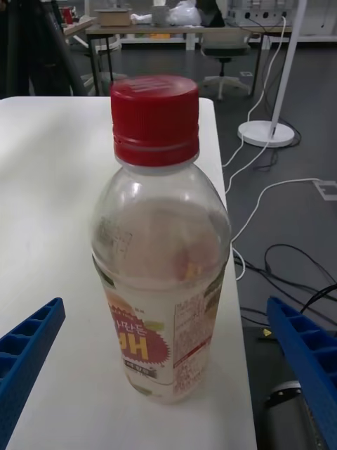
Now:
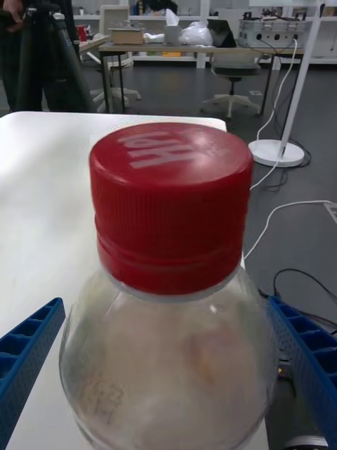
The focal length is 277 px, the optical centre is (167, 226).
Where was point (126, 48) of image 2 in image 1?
[114, 31]
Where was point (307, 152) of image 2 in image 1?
[297, 131]
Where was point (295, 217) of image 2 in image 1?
[285, 195]
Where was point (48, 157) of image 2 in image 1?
[45, 138]
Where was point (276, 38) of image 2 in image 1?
[264, 16]
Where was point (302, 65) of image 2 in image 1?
[291, 43]
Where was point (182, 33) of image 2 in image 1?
[170, 13]
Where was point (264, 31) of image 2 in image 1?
[252, 9]
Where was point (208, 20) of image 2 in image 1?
[196, 0]
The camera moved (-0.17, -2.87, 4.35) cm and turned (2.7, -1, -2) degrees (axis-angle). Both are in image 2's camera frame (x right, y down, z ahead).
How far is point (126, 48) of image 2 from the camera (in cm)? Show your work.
In image 1: (114, 31)
Lens distortion: small
With the camera's turn undone = (114, 31) rotated by (-2.7, 1, 2) degrees = (127, 49)
Parallax in x = 127 - 126 = 1 px, too small to triangulate
Estimated depth ≈ 219.8 cm
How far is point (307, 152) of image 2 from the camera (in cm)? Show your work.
In image 1: (297, 131)
Lens distortion: small
With the camera's turn undone = (297, 131) rotated by (-2.7, 1, 2) degrees = (304, 149)
Parallax in x = 304 - 307 = -3 px, too small to triangulate
Estimated depth ≈ 230.0 cm
